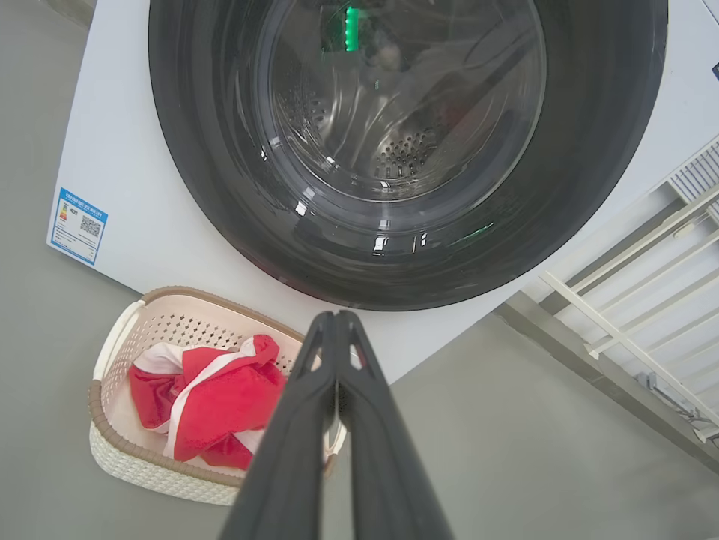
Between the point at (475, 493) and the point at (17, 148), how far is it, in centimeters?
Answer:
Approximately 113.2 cm.
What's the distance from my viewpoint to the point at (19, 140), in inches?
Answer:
The depth is 24.6 in.
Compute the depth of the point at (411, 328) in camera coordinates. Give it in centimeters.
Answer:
57.2 cm, roughly.
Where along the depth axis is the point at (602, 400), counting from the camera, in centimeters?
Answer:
I'd estimate 156.0 cm.
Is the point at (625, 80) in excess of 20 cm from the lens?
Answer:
yes
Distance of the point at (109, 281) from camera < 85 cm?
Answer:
yes
